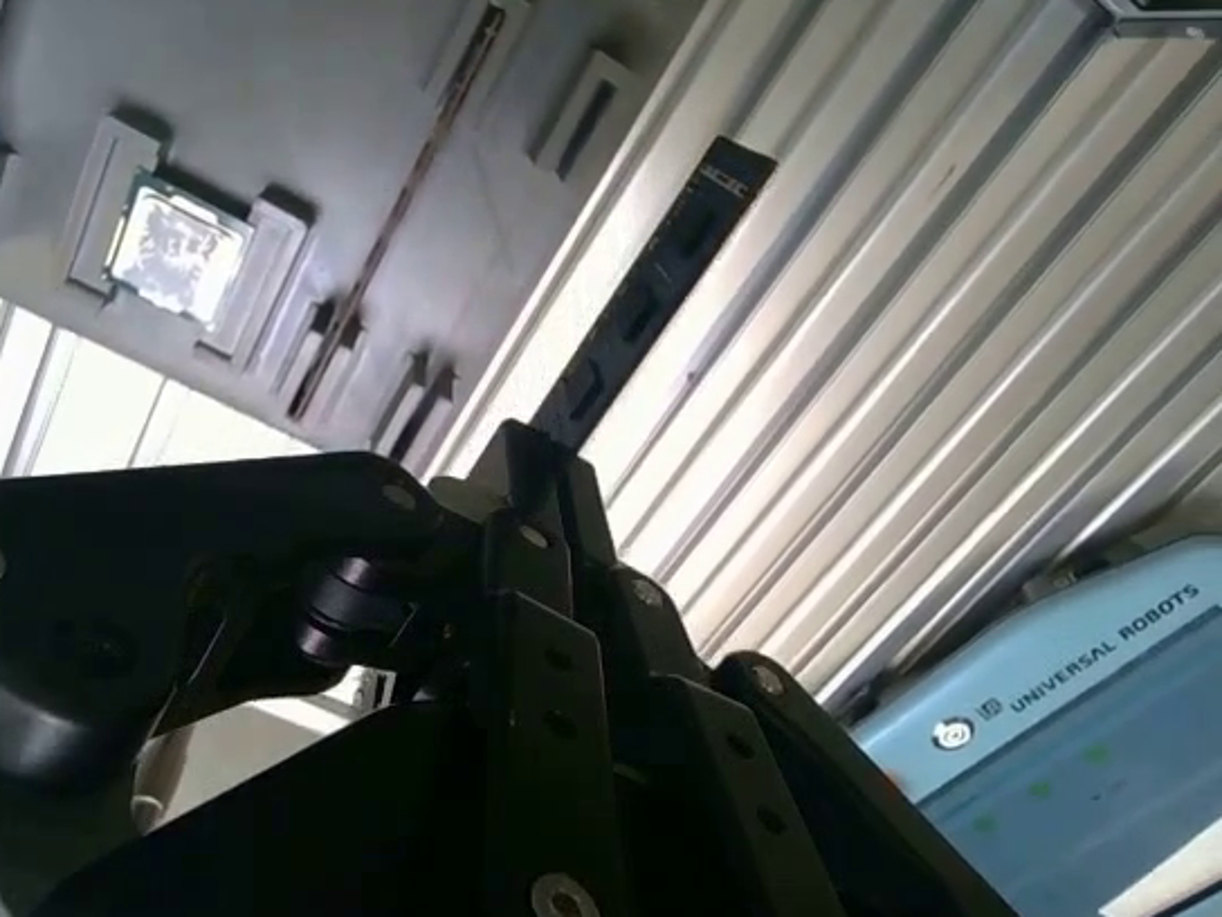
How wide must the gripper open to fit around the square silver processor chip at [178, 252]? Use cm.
3.7 centimetres.

